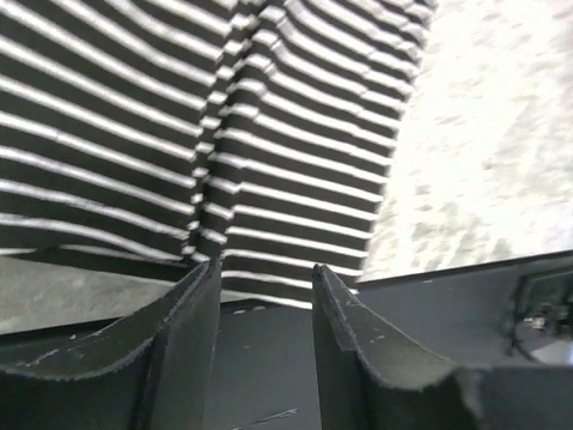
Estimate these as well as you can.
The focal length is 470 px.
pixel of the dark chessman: Not in the image
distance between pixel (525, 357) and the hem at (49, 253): 391 mm
